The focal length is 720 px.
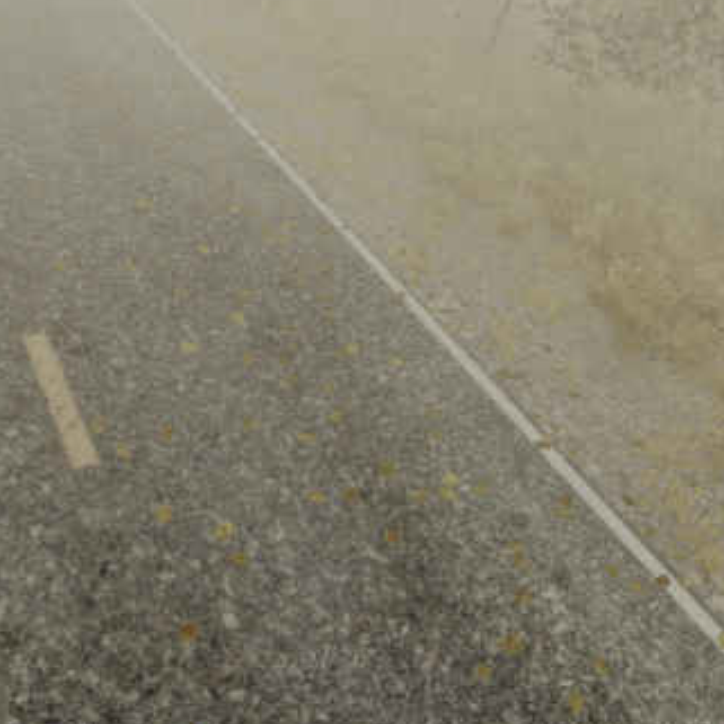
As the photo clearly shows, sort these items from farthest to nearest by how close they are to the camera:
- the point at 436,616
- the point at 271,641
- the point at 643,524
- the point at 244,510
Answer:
1. the point at 643,524
2. the point at 244,510
3. the point at 436,616
4. the point at 271,641

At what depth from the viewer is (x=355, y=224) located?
8.94 m

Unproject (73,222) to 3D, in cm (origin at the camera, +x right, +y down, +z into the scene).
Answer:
(-286, -139, 733)

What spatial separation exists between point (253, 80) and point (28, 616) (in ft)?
32.2

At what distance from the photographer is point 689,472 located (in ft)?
22.1

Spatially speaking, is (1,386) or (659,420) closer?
(1,386)

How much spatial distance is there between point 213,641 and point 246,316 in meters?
3.24

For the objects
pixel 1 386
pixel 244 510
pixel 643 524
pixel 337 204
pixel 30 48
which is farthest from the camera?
pixel 30 48

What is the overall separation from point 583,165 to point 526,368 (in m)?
5.59

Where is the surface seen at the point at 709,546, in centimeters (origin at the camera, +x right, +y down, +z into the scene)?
(284, 151, 575)

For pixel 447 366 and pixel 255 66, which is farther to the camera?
pixel 255 66

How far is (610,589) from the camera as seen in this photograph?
5274mm

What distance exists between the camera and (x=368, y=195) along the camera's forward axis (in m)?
9.71

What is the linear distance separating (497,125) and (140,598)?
1075cm

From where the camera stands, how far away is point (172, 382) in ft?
19.4

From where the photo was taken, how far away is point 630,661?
190 inches

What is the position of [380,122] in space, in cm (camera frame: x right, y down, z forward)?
(29, -370, 1129)

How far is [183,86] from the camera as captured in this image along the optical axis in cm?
1062

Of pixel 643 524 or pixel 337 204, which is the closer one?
pixel 643 524

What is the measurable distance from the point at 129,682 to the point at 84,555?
2.95 feet

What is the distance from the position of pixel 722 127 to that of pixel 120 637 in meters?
14.7

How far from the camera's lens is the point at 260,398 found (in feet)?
19.6

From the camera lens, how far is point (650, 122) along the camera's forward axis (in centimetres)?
1368
